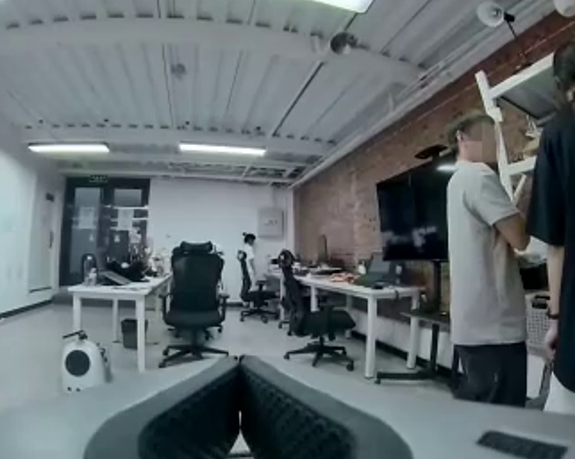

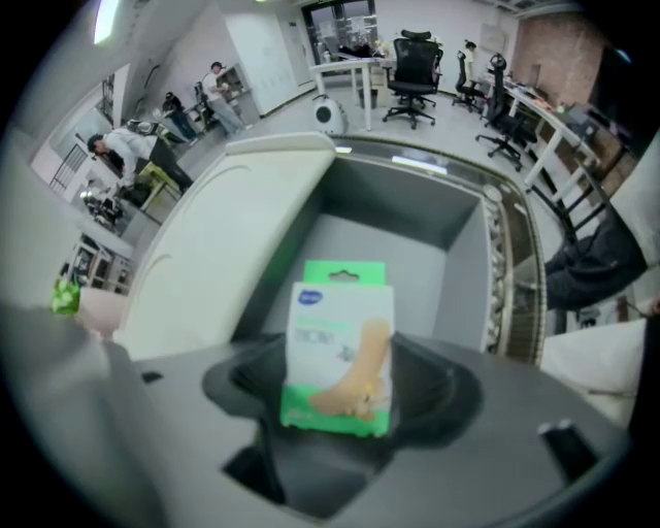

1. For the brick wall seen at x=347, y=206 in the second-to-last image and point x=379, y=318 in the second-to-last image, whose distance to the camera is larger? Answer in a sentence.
Of the two, the brick wall seen at x=347, y=206 in the second-to-last image and point x=379, y=318 in the second-to-last image, the farther is the brick wall seen at x=347, y=206 in the second-to-last image.
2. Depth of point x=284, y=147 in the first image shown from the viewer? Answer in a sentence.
The z-distance from the camera to point x=284, y=147 in the first image shown is 4.26 m.
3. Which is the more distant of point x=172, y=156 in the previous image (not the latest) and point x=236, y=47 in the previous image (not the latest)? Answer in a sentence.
In terms of distance to the camera, between point x=172, y=156 in the previous image (not the latest) and point x=236, y=47 in the previous image (not the latest) the larger belongs to point x=172, y=156 in the previous image (not the latest).
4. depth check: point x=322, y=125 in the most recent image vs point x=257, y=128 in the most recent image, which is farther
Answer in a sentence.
Looking at point x=322, y=125 in the most recent image and point x=257, y=128 in the most recent image, the one further back is point x=257, y=128 in the most recent image.
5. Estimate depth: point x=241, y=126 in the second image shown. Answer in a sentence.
Looking through the camera, point x=241, y=126 in the second image shown is about 2.36 m away.
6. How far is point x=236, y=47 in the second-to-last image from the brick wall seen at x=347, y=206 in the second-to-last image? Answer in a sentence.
The brick wall seen at x=347, y=206 in the second-to-last image lies at a distance from point x=236, y=47 in the second-to-last image of about 2.63 m.
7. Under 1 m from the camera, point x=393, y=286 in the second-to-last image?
nope
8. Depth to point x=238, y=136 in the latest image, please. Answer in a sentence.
Point x=238, y=136 in the latest image is at a depth of 2.34 m.
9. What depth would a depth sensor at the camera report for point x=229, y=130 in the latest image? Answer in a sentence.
The distance from the camera to point x=229, y=130 in the latest image is 2.30 m.
